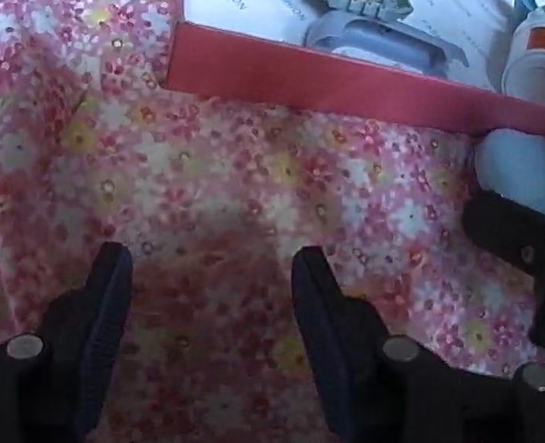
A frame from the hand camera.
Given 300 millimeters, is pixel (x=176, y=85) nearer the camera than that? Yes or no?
yes
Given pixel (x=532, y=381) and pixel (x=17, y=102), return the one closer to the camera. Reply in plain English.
Closer: pixel (x=532, y=381)
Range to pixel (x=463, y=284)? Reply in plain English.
163 millimeters.
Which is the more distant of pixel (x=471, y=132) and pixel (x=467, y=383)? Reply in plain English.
That would be pixel (x=471, y=132).
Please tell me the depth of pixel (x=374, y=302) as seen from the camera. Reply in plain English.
Pixel (x=374, y=302) sits about 151 millimeters away.
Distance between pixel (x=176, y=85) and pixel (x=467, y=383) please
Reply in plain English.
Around 127 millimeters, point to point.
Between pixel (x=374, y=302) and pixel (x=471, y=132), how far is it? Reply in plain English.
approx 90 millimeters
